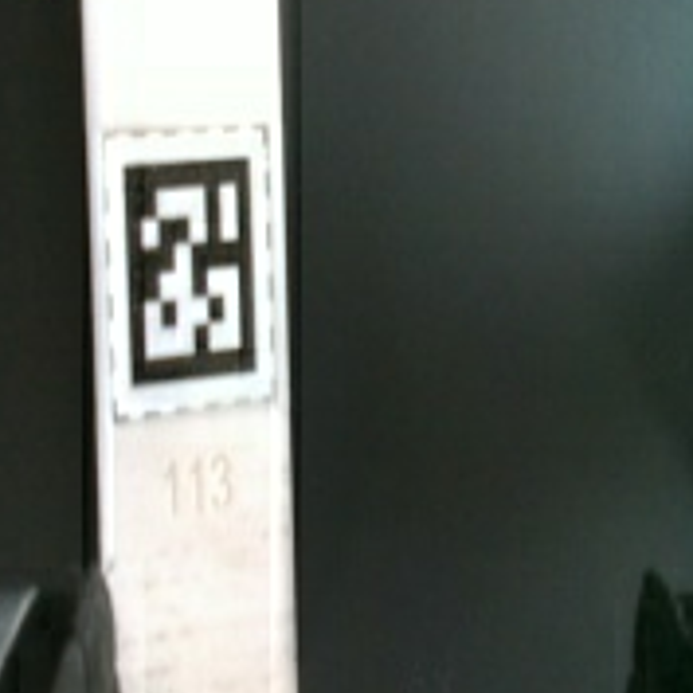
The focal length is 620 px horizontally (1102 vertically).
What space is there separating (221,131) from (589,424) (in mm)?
90

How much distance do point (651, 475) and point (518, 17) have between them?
0.066 meters

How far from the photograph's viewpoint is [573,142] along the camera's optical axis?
138 millimetres

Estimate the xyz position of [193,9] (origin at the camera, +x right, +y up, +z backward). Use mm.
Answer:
(-24, 30, -97)

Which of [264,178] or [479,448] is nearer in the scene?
[264,178]

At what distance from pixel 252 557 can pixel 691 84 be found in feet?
0.374

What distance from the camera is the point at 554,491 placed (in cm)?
14.0

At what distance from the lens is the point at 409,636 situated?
137 mm

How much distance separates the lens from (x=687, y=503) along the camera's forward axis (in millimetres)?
144

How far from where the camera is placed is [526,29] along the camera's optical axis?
135 mm

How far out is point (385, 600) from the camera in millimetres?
136

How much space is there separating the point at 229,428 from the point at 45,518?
52 mm

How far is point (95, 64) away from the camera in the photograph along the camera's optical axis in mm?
96

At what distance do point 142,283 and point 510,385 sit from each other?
0.080m

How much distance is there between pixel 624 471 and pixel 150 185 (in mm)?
108

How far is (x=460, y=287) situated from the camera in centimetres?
13.6

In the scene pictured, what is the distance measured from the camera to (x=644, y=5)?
13.8cm

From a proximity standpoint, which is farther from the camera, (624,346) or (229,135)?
(624,346)

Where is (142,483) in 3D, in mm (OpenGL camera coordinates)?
(-32, -12, -99)

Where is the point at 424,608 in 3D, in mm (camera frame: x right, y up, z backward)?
(17, -32, -137)

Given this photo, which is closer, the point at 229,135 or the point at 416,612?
the point at 229,135
